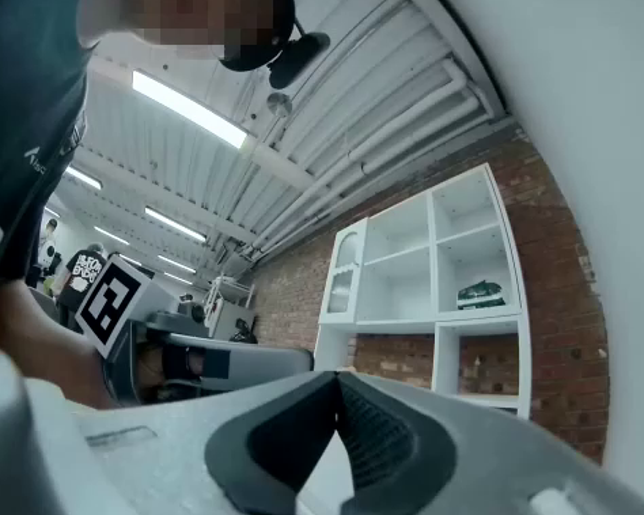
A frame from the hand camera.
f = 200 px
From where the picture was taken, point <344, 315> is about 1.03 m away.
Point <326, 166> is at a depth of 2.11 m.
Measured in 3D, the distance from point <227, 101> to point <440, 344> is 2.45 m.
Seen from the camera, of point <325, 76> and point <440, 344> the further one is point <325, 76>.
Looking through the camera, point <222, 234> is about 4.03 m away.
